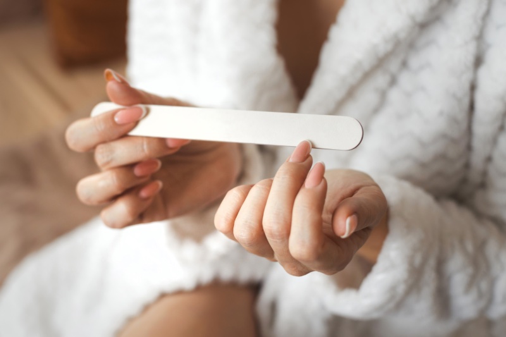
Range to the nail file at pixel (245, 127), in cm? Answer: I'd estimate 42.7 centimetres.
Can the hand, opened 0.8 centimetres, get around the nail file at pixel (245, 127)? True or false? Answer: False.
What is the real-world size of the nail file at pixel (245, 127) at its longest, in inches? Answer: Around 6.7 inches long.
